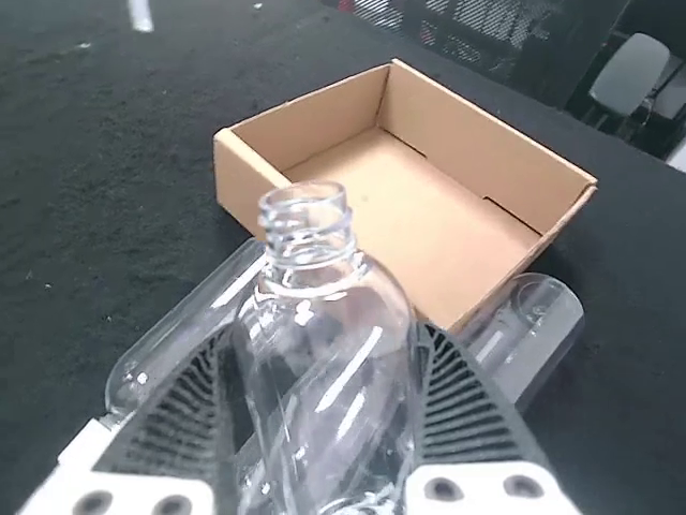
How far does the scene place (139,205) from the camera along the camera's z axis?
0.884 feet

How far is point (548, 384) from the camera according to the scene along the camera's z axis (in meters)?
0.245

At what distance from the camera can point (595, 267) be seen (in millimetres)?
301

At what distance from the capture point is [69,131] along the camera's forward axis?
0.296 m

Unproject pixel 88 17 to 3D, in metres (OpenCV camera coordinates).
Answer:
(-0.193, -0.184, 0.380)

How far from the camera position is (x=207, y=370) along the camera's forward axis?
4.14 inches

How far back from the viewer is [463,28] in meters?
0.632

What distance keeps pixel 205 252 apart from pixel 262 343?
16.0cm

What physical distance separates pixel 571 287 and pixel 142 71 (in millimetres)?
318

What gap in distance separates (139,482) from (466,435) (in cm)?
5.5

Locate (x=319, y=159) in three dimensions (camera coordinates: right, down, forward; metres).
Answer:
(-0.011, -0.064, 0.332)

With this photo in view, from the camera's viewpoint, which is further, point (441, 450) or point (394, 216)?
point (394, 216)

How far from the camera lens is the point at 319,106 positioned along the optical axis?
31.1 centimetres

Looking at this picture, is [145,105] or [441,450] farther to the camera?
[145,105]

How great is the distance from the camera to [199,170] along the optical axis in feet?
0.967

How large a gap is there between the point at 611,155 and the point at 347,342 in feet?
1.175

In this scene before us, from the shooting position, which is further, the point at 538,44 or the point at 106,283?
the point at 538,44

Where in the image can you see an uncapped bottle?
[309,274]
